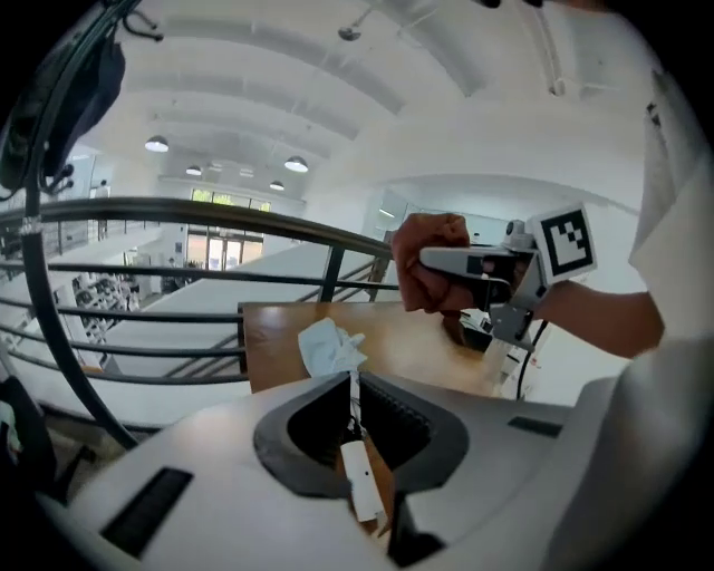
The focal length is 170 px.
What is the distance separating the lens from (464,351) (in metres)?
0.55

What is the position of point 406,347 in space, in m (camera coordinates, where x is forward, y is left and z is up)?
(0.500, -0.162, -0.187)

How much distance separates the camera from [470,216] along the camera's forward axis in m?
3.26

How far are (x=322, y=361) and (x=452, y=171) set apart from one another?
2.56 meters

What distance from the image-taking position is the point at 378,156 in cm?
284.2

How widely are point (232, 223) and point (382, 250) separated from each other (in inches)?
25.41

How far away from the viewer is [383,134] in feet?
8.89

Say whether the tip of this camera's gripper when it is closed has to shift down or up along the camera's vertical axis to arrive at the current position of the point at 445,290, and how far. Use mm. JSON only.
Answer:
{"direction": "up", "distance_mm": 50}

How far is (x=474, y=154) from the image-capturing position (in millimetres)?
1473

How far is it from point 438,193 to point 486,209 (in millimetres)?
1034

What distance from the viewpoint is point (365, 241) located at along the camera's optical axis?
74.7 cm

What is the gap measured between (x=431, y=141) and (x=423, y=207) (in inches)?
91.23

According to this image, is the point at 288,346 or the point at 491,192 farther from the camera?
the point at 491,192

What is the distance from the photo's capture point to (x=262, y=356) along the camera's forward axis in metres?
0.31

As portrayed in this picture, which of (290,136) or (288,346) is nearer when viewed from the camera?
(288,346)

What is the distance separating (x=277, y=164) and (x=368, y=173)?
3.78 m

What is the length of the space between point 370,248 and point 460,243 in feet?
2.05

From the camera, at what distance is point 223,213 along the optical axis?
41.5 centimetres

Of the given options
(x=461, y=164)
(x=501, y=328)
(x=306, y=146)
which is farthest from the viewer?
(x=306, y=146)

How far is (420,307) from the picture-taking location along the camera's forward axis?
208mm

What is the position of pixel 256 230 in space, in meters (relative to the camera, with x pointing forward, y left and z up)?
(0.499, 0.330, 0.193)

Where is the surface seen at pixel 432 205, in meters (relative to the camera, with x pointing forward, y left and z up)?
(3.815, -1.963, 2.099)

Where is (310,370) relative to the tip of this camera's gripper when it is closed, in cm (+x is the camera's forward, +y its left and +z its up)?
(18.9, 9.3, -10.6)

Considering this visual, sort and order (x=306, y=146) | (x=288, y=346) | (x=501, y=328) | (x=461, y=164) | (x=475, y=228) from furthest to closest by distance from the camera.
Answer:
(x=306, y=146) > (x=475, y=228) > (x=461, y=164) > (x=288, y=346) > (x=501, y=328)

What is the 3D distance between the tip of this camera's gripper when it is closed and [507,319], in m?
0.17

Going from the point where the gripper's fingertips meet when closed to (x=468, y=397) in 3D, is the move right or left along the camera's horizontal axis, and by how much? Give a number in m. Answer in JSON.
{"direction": "right", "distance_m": 0.044}
